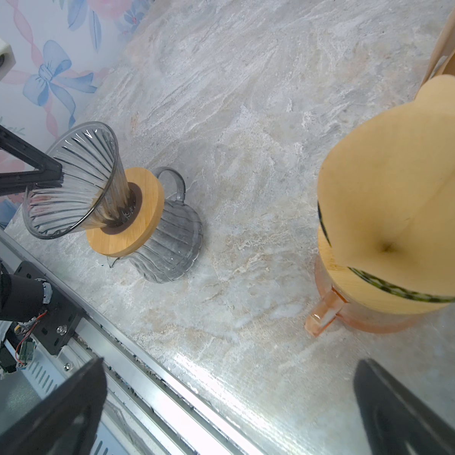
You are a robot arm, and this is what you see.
With focus locked on the rail at pixel [154, 389], does the coffee filter at pixel [438, 189] sit in front of the focus or behind the focus?
In front of the focus

Rebuilding this photo as paper cutout layers, should the rail at pixel [154, 389] be placed behind the coffee filter at pixel [438, 189]?
Yes

With a horizontal ruler's zero at the left edge of the photo, which has the larger reading, the rail at pixel [154, 389] or the coffee filter at pixel [438, 189]?
The coffee filter

Poking the coffee filter at pixel [438, 189] so it drifts toward the rail at pixel [154, 389]: right or left side, as the camera sees it?
Right

